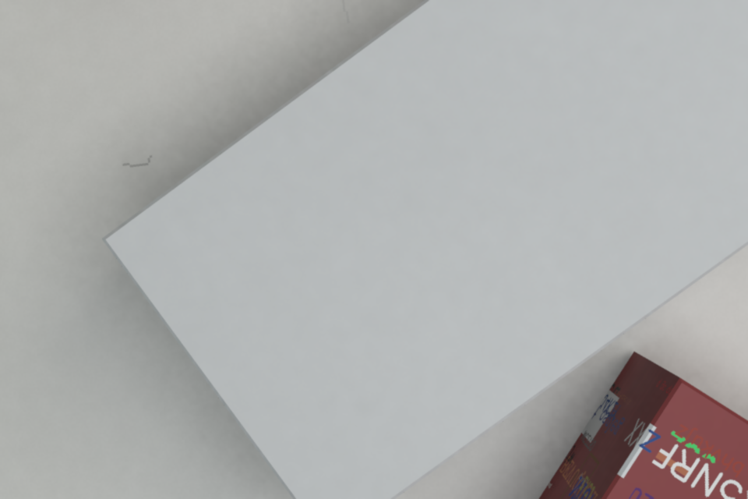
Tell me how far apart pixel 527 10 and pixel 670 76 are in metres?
0.036

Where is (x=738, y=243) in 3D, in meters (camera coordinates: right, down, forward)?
(0.083, -0.001, 0.242)

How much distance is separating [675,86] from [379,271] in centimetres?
7.9

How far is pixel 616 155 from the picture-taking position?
242 millimetres

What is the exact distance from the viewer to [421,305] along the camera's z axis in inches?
9.60

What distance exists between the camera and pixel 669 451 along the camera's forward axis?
251 mm

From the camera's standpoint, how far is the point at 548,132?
0.794 feet

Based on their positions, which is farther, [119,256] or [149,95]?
[149,95]

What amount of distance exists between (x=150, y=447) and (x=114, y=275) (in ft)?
0.164

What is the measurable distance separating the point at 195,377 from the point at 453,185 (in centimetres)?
10.4

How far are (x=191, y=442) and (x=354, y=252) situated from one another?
93 mm

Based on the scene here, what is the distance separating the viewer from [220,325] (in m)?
0.245

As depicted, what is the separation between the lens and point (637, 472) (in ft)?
0.825

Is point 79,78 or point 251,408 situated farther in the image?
point 79,78

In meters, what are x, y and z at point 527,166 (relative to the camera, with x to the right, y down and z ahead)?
(0.035, -0.019, 0.242)

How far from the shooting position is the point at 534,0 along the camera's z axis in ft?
0.791

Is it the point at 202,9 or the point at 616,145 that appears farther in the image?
the point at 202,9

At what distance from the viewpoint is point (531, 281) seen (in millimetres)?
243

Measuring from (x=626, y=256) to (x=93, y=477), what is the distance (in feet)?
0.535

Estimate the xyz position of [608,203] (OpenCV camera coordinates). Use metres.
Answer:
(0.054, -0.010, 0.242)

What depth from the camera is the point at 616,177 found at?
24.2cm
